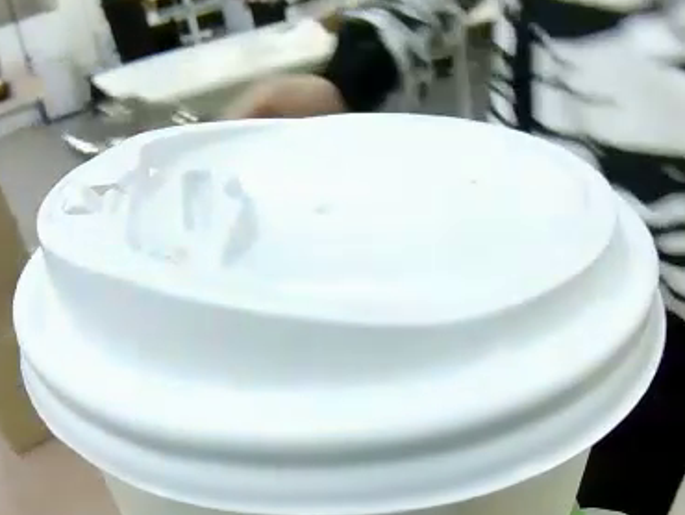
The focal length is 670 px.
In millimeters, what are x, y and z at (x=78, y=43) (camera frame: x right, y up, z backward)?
(-2315, 1920, -5466)

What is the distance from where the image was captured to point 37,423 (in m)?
0.460

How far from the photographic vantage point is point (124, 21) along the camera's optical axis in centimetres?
392.5

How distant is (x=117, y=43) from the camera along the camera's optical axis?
399.7 cm

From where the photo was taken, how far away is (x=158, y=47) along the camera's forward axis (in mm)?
4236

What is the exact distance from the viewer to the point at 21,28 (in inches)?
202.06

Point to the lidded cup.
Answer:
(341,388)

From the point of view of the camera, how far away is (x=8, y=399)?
44.1 cm

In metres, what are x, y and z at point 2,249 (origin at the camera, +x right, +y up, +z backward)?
(-0.268, 0.009, -0.487)

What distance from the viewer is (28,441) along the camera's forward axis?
457mm

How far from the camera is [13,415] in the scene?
447 millimetres
